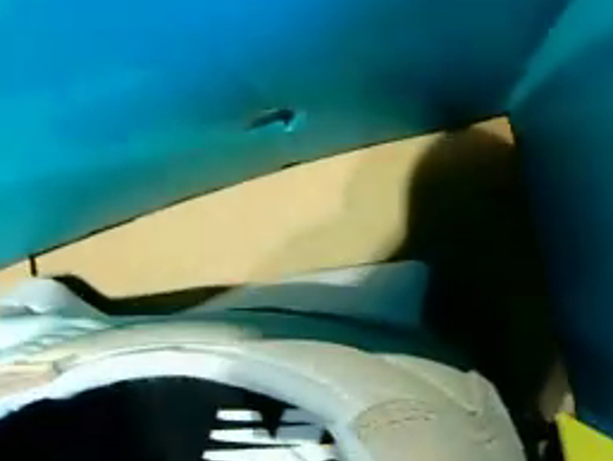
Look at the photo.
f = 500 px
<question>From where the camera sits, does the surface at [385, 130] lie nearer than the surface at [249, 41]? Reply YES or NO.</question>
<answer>NO</answer>
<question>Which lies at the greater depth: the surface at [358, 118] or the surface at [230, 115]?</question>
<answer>surface at [358, 118]</answer>
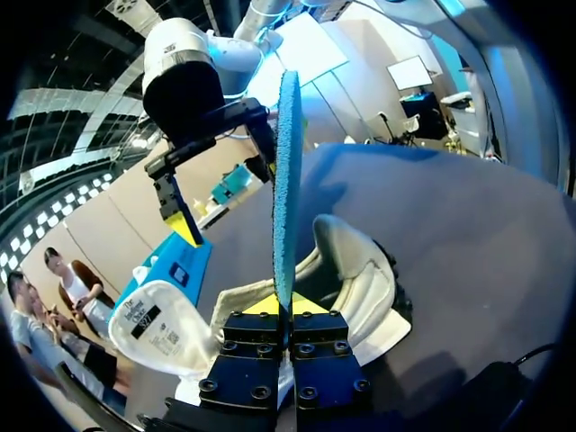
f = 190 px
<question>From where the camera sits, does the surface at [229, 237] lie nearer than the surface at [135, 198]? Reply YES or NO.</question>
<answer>YES</answer>
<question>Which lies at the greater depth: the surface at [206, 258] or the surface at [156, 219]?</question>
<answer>surface at [156, 219]</answer>
